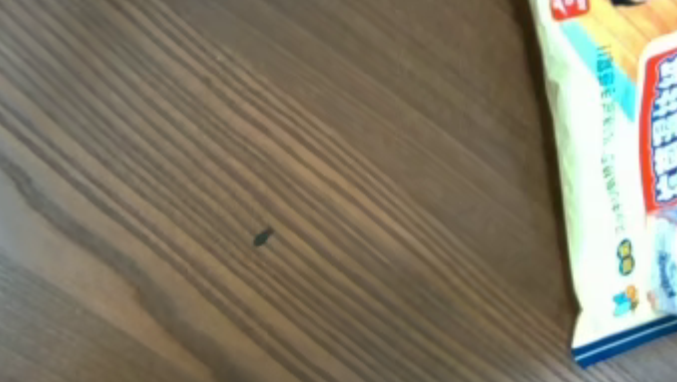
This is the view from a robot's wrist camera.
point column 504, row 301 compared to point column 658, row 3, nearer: Point column 658, row 3
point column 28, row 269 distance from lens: 321 mm
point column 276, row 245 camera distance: 344 mm
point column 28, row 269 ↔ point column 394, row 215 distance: 195 mm
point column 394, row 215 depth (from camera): 354 mm
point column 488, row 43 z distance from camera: 352 mm
